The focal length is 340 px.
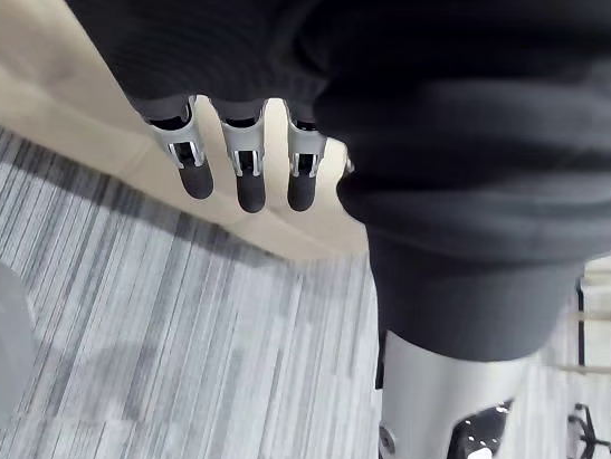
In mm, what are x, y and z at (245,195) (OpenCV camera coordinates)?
(-30, -17, 172)

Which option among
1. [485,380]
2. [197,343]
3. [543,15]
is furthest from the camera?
[197,343]

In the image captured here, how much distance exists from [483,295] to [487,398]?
0.068 feet

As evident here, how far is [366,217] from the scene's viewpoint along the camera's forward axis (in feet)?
0.201

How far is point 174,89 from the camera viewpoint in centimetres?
8.5

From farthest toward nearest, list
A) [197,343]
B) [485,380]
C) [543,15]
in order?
[197,343]
[485,380]
[543,15]

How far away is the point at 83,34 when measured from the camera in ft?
0.866

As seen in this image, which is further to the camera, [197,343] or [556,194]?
[197,343]

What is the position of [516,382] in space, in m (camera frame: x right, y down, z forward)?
(0.039, 0.029, 0.060)

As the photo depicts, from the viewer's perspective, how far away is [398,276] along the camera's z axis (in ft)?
0.206

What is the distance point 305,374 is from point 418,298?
32.54 inches

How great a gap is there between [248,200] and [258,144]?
3.3 centimetres

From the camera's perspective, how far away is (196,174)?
0.149 m

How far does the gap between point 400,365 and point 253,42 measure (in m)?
0.068

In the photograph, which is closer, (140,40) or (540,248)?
(540,248)

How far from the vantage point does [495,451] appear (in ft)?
0.204

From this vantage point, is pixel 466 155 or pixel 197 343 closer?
pixel 466 155

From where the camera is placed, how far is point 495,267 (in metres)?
0.052

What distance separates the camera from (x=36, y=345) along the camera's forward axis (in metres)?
0.490

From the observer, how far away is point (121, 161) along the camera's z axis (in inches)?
20.15

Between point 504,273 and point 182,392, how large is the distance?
2.312 feet

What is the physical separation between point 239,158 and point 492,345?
0.405 ft

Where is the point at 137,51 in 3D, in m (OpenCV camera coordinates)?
(-0.035, -0.037, 0.074)
